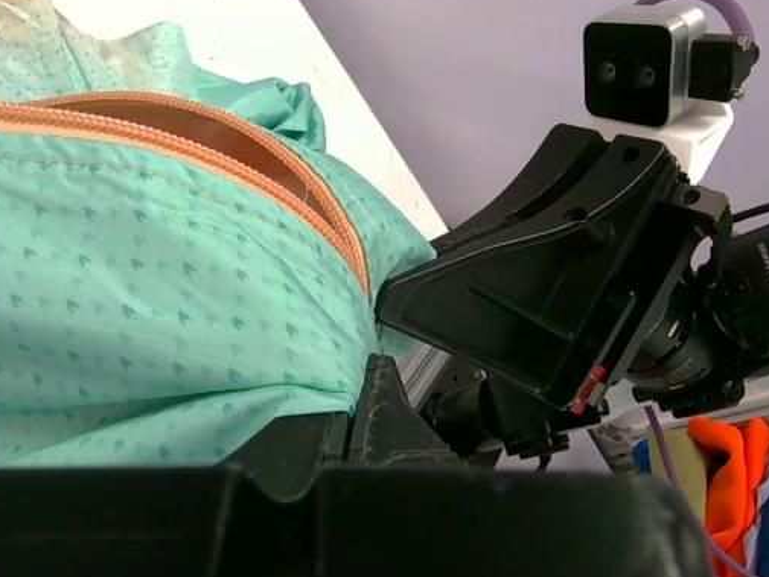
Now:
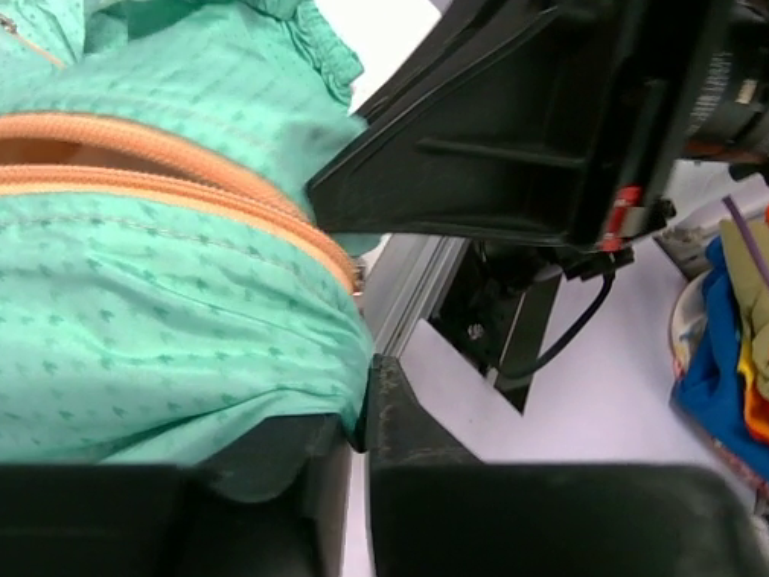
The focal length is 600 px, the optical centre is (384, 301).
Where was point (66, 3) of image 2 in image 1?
hidden
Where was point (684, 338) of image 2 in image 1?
hidden
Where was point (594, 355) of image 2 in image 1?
hidden
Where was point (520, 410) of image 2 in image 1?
hidden
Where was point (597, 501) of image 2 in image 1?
on the gripper
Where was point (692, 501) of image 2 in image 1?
on the gripper
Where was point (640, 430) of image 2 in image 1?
out of view
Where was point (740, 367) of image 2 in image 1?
hidden
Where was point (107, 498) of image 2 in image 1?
on the gripper
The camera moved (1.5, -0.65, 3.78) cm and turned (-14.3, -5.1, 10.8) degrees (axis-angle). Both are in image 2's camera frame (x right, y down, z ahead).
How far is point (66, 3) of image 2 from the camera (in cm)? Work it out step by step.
In image 1: hidden, so can't triangulate
Depth ≈ 31.7 cm
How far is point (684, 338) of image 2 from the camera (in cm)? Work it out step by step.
In image 1: hidden, so can't triangulate
Depth ≈ 66.7 cm
